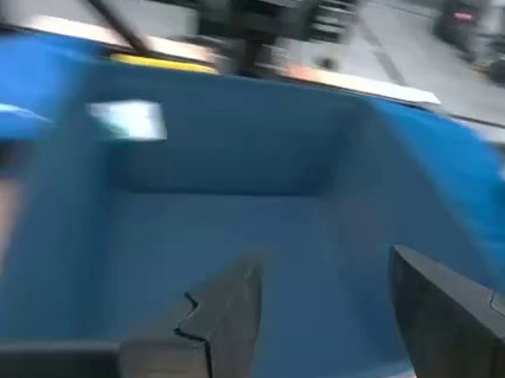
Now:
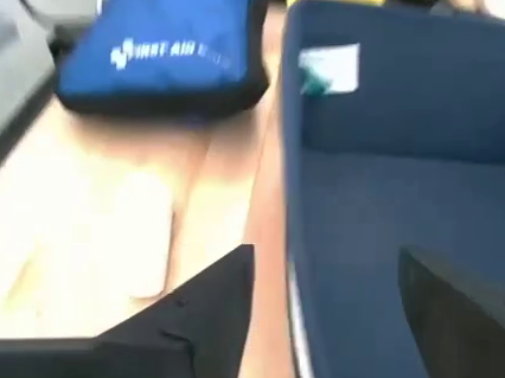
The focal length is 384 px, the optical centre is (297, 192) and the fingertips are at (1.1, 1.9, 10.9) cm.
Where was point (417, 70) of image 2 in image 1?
[213, 120]
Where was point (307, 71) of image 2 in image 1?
[99, 121]
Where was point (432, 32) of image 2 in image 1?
[217, 89]
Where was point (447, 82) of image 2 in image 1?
[241, 129]
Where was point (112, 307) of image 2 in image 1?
out of view
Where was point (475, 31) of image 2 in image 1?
[253, 89]
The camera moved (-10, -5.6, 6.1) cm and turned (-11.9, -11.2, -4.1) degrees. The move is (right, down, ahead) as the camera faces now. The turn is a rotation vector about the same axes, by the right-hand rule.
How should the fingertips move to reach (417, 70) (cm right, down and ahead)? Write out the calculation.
Same point in image 1: (213, 120)
Lens distortion: small
Without the rotation = (213, 120) rotated by (11.9, 11.2, 4.1) degrees = (295, 32)
Parallax in x = 295 - 417 = -122 px
Pixels from centre = 295 - 297 = -2 px
Depth = (focal length * move right - pixels from centre * move ahead) / parallax = (384 * (-10) - (-2) * 6.1) / (-122) = (-3840 - (-12.2)) / (-122) = -3827.8 / (-122) = 31.4 cm
Right of the camera ≈ 9.9 cm
Down from the camera ≈ -10.1 cm
From the fingertips = (right, down, depth) - fingertips = (9.9, -10.1, 31.4) - (1.1, 1.9, 10.9) = (8.8, -12.0, 20.5) cm
Between the fingers? no
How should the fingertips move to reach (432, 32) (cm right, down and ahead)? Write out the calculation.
Same point in image 1: (217, 89)
Lens distortion: small
Without the rotation = (217, 89) rotated by (11.9, 11.2, 4.1) degrees = (301, -3)
Parallax in x = 301 - 432 = -131 px
Pixels from centre = 301 - 297 = 4 px
Depth = (focal length * move right - pixels from centre * move ahead) / parallax = (384 * (-10) - 4 * 6.1) / (-131) = (-3840 - 24.4) / (-131) = -3864.4 / (-131) = 29.5 cm
Right of the camera = (x - centre x) * depth / focal length = (432 - 297) * 29.5 / 384 = 10.4 cm
Down from the camera = (y - centre y) * depth / focal length = (32 - 192) * 29.5 / 384 = -12.3 cm
From the fingertips = (right, down, depth) - fingertips = (10.4, -12.3, 29.5) - (1.1, 1.9, 10.9) = (9.3, -14.2, 18.6) cm
Between the fingers? no
